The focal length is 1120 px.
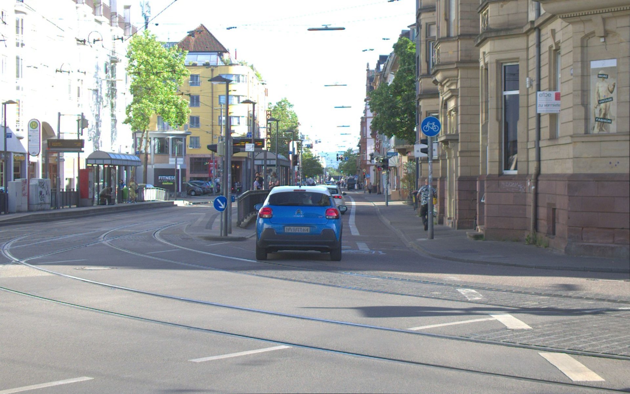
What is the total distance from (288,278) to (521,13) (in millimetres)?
13680

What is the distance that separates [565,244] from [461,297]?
10.3 m

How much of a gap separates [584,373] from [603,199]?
13.8 metres

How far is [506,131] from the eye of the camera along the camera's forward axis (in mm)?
29687

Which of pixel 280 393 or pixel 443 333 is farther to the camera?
pixel 443 333

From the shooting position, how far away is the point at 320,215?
2137cm

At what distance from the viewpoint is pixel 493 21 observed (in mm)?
31233

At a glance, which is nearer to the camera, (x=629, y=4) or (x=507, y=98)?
(x=629, y=4)

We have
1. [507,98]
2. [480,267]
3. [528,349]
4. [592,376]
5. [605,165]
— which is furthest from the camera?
[507,98]

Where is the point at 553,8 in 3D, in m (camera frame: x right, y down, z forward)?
(5.86, -4.48, 27.45)

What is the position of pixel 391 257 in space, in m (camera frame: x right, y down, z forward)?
(1.68, 1.36, 23.95)

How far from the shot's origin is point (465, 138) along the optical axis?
125ft

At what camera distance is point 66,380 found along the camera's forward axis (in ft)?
31.3

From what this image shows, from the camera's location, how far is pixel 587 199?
23.5 m

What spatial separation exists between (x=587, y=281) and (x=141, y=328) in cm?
879

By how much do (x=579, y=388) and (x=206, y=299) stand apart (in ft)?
23.9

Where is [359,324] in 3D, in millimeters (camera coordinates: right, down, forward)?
(535, 1509, 12984)

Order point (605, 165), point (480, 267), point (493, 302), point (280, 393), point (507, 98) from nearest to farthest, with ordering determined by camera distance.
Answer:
point (280, 393) → point (493, 302) → point (480, 267) → point (605, 165) → point (507, 98)

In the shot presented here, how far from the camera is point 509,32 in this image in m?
29.4

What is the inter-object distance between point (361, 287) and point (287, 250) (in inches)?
209

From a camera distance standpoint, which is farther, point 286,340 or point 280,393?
point 286,340

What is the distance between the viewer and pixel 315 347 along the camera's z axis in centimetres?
1130

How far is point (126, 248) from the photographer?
80.8 ft
